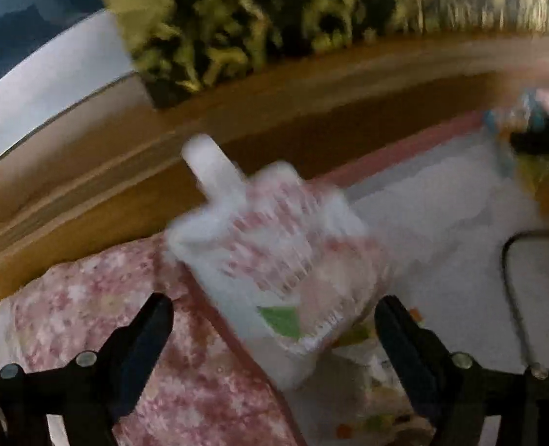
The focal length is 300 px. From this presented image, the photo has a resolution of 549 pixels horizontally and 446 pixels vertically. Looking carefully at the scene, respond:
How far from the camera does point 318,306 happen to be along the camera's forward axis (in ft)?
0.325

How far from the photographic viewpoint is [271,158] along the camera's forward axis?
149mm

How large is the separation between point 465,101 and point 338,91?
0.108 m

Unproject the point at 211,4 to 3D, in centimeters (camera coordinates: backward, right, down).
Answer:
(-10.7, -2.8, -9.9)

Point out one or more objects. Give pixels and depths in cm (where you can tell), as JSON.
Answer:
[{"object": "spouted pouch", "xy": [280, 264], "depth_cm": 10.3}, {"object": "black cable", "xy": [512, 301]}]

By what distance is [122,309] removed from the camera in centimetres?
13.6

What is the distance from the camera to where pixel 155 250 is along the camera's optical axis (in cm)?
14.9

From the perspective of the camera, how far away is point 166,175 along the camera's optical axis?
0.136 m

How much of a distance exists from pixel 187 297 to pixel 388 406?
0.383ft

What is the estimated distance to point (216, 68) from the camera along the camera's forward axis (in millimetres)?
132

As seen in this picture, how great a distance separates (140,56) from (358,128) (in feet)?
0.390

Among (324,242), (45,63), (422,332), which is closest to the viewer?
(422,332)

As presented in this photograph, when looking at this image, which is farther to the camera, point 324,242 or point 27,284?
point 27,284

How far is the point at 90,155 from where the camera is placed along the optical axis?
13.9 centimetres

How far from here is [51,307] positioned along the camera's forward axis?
123 mm

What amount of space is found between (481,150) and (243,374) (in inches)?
8.40

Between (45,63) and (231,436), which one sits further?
(45,63)

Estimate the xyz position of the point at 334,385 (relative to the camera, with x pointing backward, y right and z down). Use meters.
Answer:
(-0.125, 0.028, 0.077)
